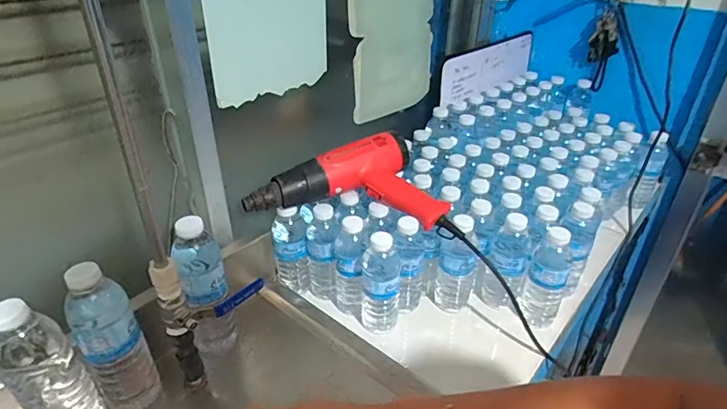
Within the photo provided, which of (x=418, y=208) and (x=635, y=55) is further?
(x=635, y=55)

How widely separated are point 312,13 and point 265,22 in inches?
3.05

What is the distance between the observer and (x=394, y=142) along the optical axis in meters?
0.72

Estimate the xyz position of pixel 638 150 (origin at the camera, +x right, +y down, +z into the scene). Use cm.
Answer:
(56.2, -11.1, 92.9)

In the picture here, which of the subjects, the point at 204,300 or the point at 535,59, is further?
the point at 535,59

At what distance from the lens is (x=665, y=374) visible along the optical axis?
1.80m

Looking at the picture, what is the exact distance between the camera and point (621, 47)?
40.37 inches

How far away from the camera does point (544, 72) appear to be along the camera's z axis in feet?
3.77

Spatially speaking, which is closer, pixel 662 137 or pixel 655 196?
pixel 662 137

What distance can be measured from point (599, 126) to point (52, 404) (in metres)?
1.03

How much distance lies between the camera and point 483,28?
1.08 meters

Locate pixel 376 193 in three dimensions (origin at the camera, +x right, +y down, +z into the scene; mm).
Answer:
(19, -17, 689)

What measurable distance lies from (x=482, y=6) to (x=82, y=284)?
947 mm

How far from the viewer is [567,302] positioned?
785mm

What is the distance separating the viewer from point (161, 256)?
1.565ft

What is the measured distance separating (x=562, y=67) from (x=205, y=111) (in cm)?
90.1

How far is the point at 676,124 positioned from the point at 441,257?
730mm

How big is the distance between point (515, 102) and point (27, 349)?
0.94 meters

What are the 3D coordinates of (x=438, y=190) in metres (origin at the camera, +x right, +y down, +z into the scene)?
(0.137, -0.027, 0.828)

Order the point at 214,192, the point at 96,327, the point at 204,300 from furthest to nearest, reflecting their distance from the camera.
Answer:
the point at 214,192
the point at 204,300
the point at 96,327

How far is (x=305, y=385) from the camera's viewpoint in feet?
2.12

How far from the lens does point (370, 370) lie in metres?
0.62

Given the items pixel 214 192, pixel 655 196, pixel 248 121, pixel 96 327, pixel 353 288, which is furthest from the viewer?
pixel 655 196
